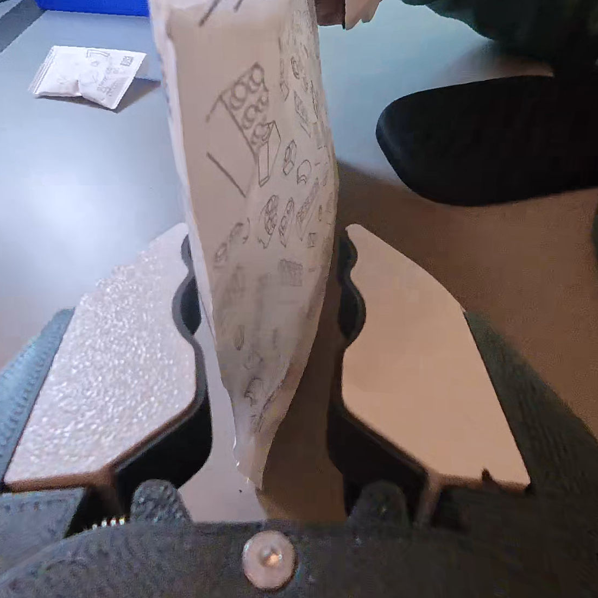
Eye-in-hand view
For the spot at pixel <32, 329> and the spot at pixel <312, 8>, whose distance to the camera is larger? Answer in a sentence.
Of the spot at pixel <32, 329> and the spot at pixel <312, 8>, the camera is farther from the spot at pixel <32, 329>.

the spot at pixel <112, 255> or the spot at pixel <338, 558> nearer to camera
Answer in a sentence.
The nearer to the camera, of the spot at pixel <112, 255> and the spot at pixel <338, 558>, is the spot at pixel <338, 558>.

Kindly provide the distance between the spot at pixel <588, 502> and the spot at pixel <32, 329>. Give it in cm. Answer in a sentence.
In the real scene, the spot at pixel <588, 502> and the spot at pixel <32, 329> are separated by 27.1cm, point to point.

